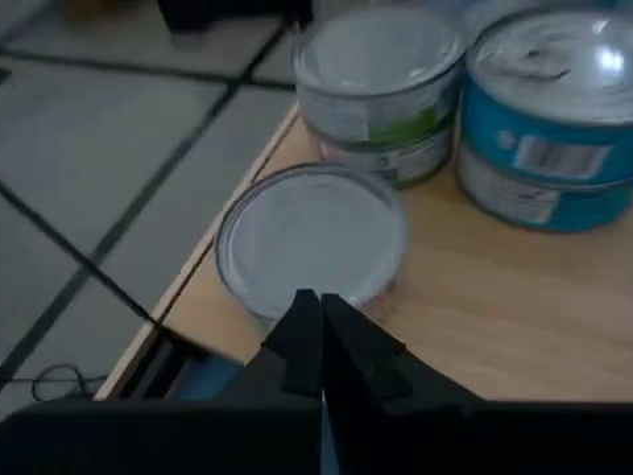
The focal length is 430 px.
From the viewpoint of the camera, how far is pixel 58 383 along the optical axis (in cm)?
117.4

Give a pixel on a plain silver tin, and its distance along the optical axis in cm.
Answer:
(313, 244), 18.8 cm

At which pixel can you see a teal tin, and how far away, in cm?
(569, 112), 16.5 cm

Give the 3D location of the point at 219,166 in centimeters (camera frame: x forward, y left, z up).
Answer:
(161.0, 37.2, 26.9)

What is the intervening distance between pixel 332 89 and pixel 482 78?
2.51 inches

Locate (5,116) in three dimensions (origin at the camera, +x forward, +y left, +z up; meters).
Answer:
(2.100, 1.613, 0.628)

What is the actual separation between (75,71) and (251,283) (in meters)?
2.624

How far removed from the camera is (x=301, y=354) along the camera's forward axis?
0.072 meters

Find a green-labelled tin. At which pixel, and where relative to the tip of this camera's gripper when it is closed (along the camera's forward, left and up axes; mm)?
(377, 86), offset (84, -24, 88)

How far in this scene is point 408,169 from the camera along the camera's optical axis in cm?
22.6

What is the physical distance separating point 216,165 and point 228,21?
1.136 meters

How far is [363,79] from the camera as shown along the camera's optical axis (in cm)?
20.0

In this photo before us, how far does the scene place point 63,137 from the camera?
190.5cm

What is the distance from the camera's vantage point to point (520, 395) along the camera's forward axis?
0.170 metres

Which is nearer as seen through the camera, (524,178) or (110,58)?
(524,178)

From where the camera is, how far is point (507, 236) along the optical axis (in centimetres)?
21.3

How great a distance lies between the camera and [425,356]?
185 mm

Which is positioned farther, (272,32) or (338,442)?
(272,32)

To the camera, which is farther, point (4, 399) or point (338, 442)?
point (4, 399)

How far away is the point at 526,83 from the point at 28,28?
11.517ft
